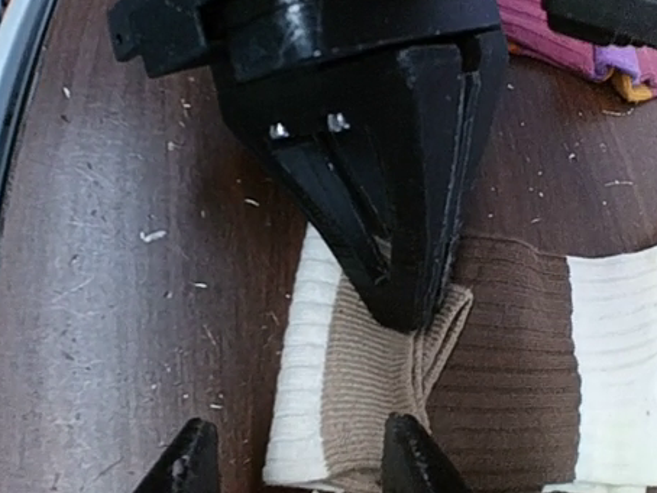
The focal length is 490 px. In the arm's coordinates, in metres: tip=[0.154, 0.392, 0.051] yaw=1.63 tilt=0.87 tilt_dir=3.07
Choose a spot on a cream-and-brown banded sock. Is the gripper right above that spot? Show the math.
Cream-and-brown banded sock: at (585, 362)
Going straight down, the gripper lands at: (287, 434)
Offset right in the picture: about 0.107 m
Offset up in the picture: about 0.013 m
Picture right, in the arm's axes = (cos(yaw), sin(yaw)) = (cos(1.63), sin(1.63)) = (-0.059, 0.998)
Picture up, in the arm's axes = (-sin(yaw), cos(yaw)) = (-0.998, -0.059)
Move = offset right * picture right + offset up * picture up = 0.107 * (-0.059, 0.998) + 0.013 * (-0.998, -0.059) = (-0.019, 0.106) m
Goal = tip + move = (0.154, 0.392) + (-0.019, 0.106) = (0.135, 0.498) m
Distance to move = sqrt((-0.019)^2 + 0.106^2) = 0.108 m
Lined up (within 0.02 m)? 0.108 >= 0.02, so no
